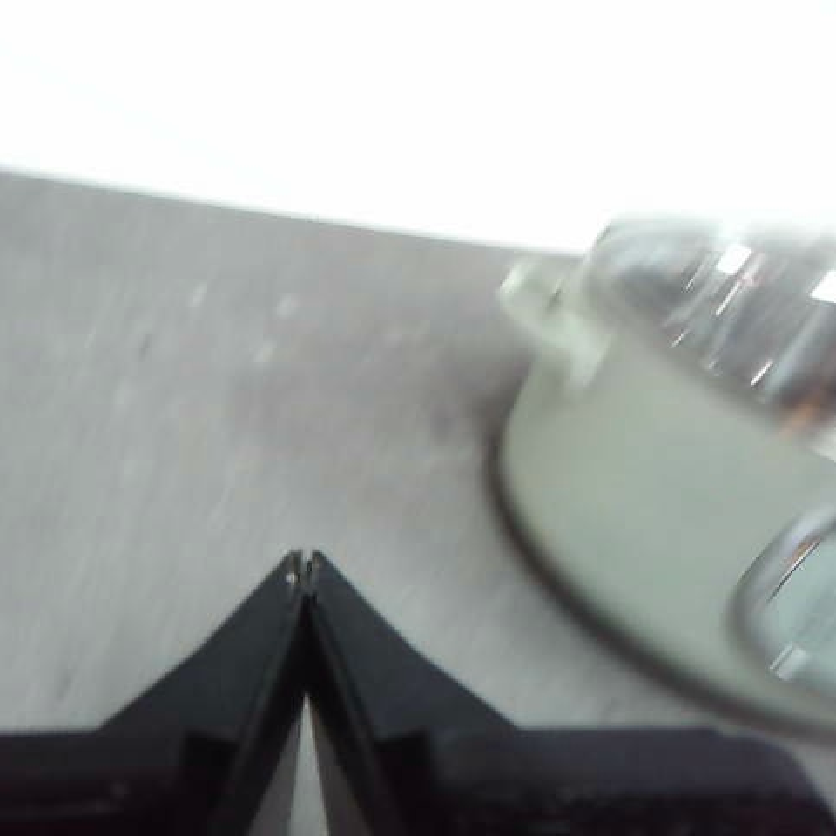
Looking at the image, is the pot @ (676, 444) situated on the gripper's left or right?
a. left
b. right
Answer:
b. right
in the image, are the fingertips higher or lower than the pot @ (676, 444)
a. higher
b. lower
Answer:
b. lower
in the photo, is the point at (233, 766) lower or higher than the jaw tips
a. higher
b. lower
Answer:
b. lower
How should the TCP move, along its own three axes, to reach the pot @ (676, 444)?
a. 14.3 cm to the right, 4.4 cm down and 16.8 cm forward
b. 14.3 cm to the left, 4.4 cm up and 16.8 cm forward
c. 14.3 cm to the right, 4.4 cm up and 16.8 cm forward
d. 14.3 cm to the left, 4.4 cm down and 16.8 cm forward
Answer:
a. 14.3 cm to the right, 4.4 cm down and 16.8 cm forward
